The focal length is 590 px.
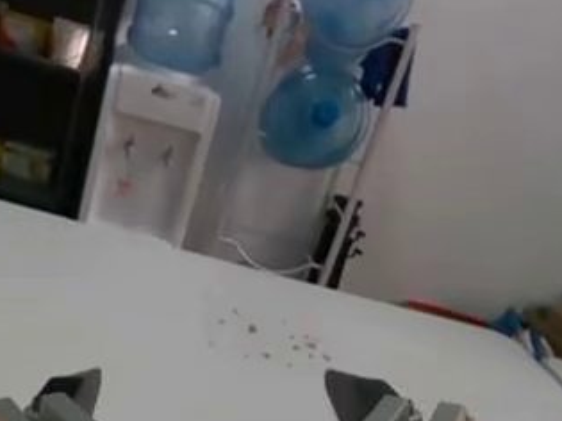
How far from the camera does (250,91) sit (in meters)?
1.905

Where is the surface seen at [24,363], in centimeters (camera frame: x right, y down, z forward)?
(-17.3, 10.3, 36.8)

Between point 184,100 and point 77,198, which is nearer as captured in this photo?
point 184,100

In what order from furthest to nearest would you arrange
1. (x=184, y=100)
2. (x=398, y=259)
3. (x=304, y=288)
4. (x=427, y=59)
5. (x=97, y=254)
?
(x=398, y=259) > (x=427, y=59) > (x=184, y=100) > (x=304, y=288) > (x=97, y=254)

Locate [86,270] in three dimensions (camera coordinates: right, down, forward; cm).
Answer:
(-18.2, 5.6, 52.5)

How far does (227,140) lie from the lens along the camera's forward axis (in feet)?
6.367

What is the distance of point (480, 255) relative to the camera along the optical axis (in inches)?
86.97

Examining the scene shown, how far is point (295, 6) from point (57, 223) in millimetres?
1128

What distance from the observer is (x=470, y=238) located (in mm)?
2180

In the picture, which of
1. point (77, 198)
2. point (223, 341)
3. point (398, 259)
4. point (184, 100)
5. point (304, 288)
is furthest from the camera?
point (398, 259)

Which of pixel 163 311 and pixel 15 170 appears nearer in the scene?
pixel 163 311

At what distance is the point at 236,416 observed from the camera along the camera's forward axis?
39.7cm

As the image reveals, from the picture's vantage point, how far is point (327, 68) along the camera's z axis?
164.9cm

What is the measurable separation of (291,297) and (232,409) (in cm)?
24.0

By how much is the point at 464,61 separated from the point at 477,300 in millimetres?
860

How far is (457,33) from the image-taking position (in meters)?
1.953

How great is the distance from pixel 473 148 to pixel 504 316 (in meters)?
0.608

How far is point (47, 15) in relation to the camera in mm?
1728

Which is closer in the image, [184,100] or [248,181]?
[184,100]

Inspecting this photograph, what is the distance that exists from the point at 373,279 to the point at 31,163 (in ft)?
4.120

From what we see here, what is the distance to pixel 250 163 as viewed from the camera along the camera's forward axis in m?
1.970

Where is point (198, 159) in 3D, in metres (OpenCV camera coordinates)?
(-0.224, -0.136, 1.568)

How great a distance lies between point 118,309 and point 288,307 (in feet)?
0.615
